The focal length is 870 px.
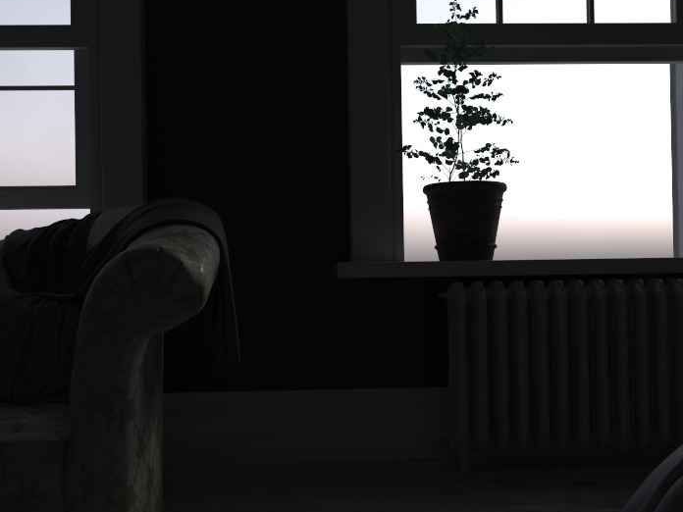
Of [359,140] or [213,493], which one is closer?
[213,493]

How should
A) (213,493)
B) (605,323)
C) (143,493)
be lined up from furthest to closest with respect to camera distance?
(605,323)
(213,493)
(143,493)

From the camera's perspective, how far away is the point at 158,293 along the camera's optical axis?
234 cm

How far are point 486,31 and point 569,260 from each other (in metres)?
1.12

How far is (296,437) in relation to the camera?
13.1 ft

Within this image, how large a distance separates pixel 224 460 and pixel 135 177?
1.35m

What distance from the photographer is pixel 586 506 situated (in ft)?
10.4

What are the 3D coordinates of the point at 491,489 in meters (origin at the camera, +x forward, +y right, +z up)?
(3.43, 0.59, -0.92)

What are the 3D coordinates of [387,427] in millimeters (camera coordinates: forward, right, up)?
(4026, 211, -794)

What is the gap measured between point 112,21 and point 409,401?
2.19m

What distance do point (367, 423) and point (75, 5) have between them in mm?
2315

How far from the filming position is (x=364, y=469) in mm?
3823

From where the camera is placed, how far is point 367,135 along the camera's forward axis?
394 cm

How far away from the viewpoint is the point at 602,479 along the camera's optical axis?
11.8ft

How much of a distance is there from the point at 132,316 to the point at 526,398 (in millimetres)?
1975

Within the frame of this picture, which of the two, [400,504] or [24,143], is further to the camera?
[24,143]

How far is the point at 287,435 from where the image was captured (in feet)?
13.1

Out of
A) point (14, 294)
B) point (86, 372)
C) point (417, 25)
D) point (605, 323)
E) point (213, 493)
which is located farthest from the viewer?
point (417, 25)

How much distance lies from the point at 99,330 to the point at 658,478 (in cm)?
143

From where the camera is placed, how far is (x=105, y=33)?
3.87 m

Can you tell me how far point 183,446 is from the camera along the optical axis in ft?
12.9

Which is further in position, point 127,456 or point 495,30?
point 495,30

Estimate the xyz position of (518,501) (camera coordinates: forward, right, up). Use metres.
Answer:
(3.25, 0.66, -0.92)
